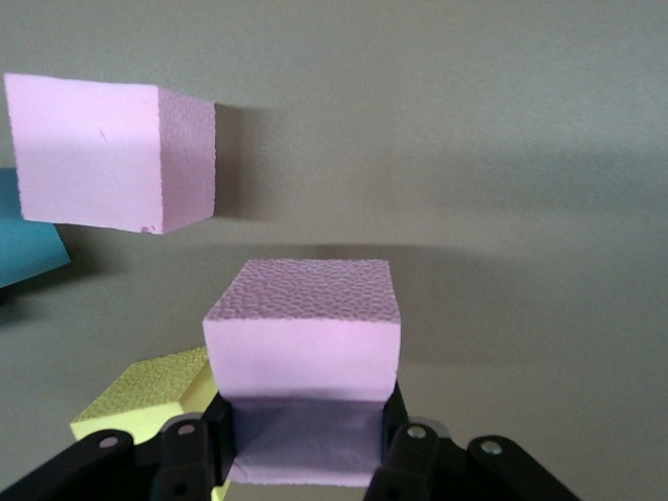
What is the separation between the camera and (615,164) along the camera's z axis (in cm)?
20.8

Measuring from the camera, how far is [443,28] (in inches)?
7.82

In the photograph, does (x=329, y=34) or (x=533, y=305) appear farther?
(x=533, y=305)

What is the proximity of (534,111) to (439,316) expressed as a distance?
0.396ft

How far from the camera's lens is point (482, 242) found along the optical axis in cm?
22.3

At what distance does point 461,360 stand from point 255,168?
0.16 m

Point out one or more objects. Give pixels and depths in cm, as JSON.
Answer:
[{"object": "pink block", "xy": [303, 346], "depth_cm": 12.4}]

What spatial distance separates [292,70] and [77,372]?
0.760 ft

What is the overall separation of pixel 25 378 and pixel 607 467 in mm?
379

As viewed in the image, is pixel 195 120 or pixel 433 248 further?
pixel 433 248

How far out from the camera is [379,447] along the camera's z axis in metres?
0.14

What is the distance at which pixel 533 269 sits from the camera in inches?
8.84

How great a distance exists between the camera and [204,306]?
244 mm

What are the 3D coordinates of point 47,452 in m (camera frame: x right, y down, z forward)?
(-0.201, 0.137, 0.279)

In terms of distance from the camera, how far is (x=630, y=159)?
20.7 cm

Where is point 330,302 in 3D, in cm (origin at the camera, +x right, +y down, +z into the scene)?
(-0.2, 1.6, 13.3)

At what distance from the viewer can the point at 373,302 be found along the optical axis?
135 mm

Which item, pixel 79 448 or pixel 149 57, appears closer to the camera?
pixel 79 448
